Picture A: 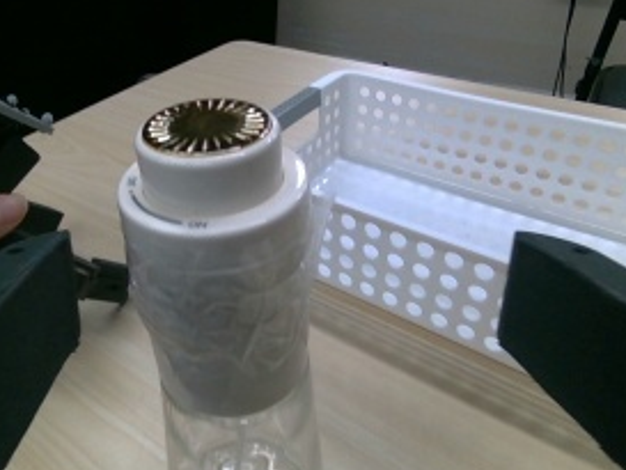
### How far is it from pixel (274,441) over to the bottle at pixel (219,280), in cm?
about 6.8 cm

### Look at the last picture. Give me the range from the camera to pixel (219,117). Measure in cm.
about 10.8 cm

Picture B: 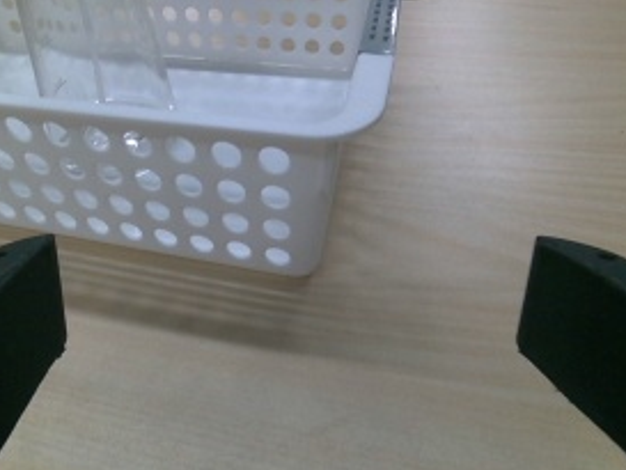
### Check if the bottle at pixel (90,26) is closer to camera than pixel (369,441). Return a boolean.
false

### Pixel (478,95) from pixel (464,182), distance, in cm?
about 7.6 cm

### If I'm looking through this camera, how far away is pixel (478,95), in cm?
about 28.2 cm

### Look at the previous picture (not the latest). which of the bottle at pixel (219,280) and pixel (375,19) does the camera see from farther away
pixel (375,19)

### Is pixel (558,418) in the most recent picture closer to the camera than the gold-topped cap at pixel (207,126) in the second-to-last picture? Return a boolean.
false

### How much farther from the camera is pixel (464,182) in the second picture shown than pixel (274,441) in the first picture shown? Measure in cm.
8.4 cm

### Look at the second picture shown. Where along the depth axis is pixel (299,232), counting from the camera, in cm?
about 16.3 cm

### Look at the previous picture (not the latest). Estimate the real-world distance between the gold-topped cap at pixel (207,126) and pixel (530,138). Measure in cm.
about 31.0 cm

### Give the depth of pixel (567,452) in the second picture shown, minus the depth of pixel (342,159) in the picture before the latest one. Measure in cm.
-28.4 cm

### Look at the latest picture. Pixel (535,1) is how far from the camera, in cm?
about 37.1 cm

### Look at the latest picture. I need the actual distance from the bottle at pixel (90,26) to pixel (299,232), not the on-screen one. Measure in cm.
about 11.2 cm

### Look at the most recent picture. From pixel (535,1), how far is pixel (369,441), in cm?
about 34.6 cm

